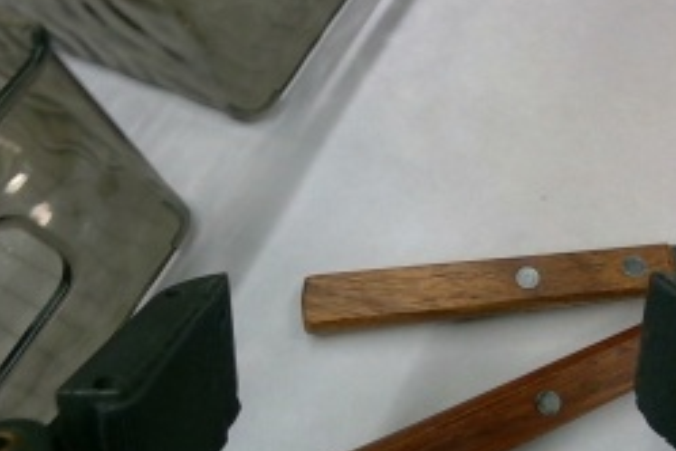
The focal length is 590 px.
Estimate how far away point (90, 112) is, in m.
0.136
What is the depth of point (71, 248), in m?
0.144
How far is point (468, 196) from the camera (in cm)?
17.9
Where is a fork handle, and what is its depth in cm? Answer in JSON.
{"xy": [460, 289], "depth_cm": 15.7}
